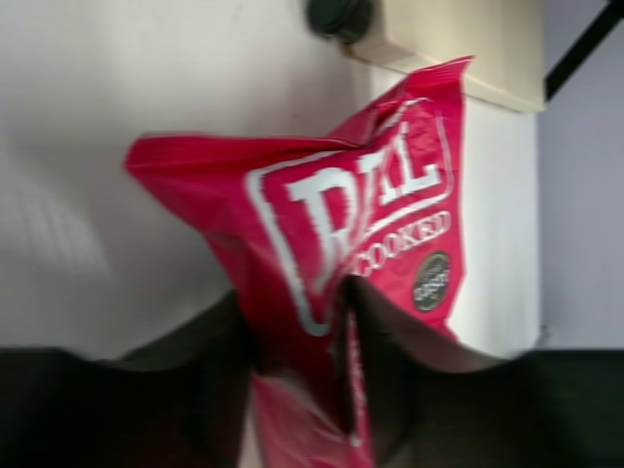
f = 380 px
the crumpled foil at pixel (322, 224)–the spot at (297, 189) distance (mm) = 12
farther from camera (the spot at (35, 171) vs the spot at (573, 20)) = spot at (573, 20)
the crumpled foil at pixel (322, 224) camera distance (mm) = 101
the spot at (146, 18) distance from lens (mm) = 127
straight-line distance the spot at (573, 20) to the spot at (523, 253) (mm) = 367
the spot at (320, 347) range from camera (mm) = 105
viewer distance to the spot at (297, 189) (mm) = 97
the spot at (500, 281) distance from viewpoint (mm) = 467
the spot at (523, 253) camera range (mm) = 559
